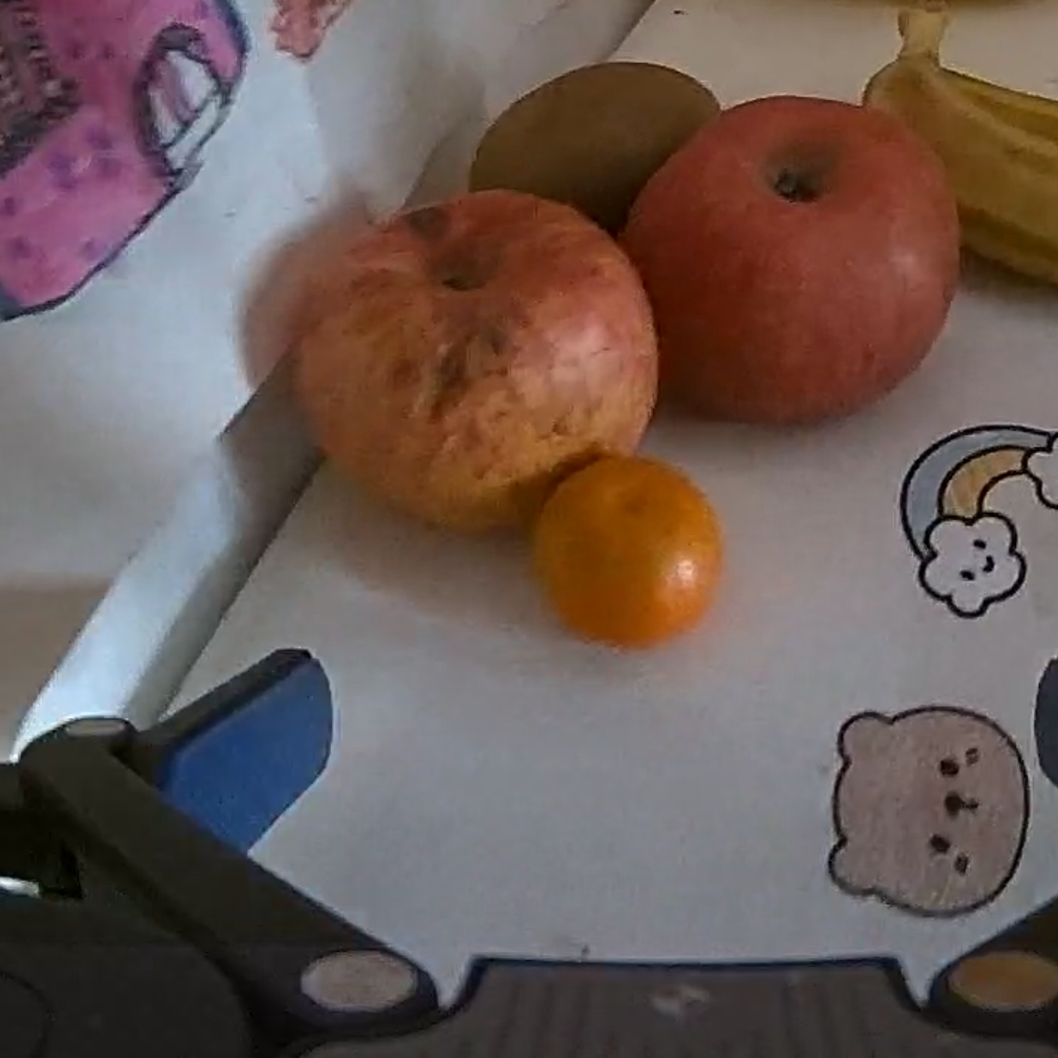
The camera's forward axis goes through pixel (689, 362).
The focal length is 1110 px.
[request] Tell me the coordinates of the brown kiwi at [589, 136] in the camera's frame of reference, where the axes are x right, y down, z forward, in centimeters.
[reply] (-2.1, -5.8, 24.4)
